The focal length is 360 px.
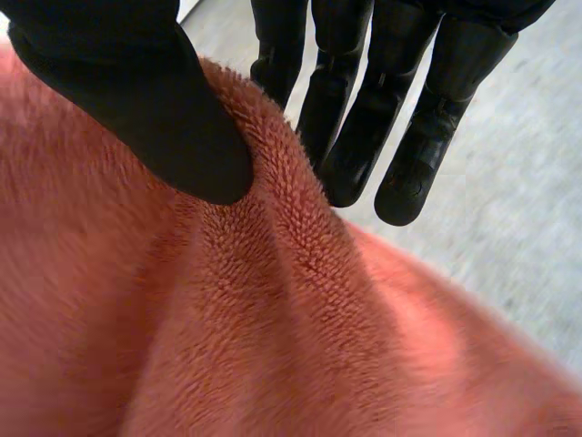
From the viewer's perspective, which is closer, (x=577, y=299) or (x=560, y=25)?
(x=577, y=299)

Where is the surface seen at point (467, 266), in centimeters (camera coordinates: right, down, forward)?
(29.0, 8.2, 57.4)

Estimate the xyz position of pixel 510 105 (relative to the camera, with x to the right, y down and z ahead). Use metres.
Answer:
(0.428, -0.212, 0.682)

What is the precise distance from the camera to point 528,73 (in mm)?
703

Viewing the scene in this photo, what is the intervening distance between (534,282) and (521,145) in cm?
25.4

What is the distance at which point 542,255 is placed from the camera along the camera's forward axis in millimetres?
559

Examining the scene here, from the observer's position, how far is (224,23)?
95.1 cm

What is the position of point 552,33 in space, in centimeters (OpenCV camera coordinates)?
(54.5, -37.5, 73.2)

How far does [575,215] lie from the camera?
0.574m

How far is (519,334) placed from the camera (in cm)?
52.0

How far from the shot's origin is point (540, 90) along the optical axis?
0.683 meters

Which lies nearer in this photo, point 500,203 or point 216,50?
point 500,203

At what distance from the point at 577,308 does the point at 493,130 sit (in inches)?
13.05

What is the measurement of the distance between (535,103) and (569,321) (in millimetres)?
404

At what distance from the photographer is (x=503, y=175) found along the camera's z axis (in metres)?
0.627

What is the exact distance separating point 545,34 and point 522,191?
38.0cm

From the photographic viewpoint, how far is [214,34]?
941mm

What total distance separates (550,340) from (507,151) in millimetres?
325

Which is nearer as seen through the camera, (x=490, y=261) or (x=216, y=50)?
(x=490, y=261)

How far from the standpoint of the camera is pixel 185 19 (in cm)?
99.4

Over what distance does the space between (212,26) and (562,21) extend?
80.9cm
